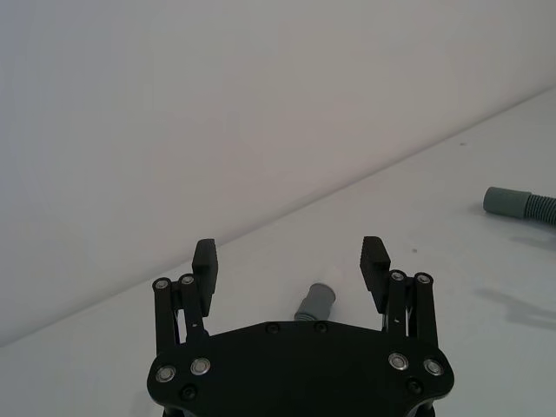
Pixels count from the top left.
Q: Please tell me the depth of the spot at pixel (368, 215) as seen from the camera. (in millimetres)
A: 402
Q: Please tell me the depth of the spot at pixel (30, 17) as seen from the camera. (in millimetres)
A: 249
Q: Please tell me the depth of the spot at pixel (466, 232) as seen from the camera. (in millimetres)
A: 357
Q: Please tell me the depth of the spot at pixel (327, 16) as seen from the camera. (in millimetres)
A: 383
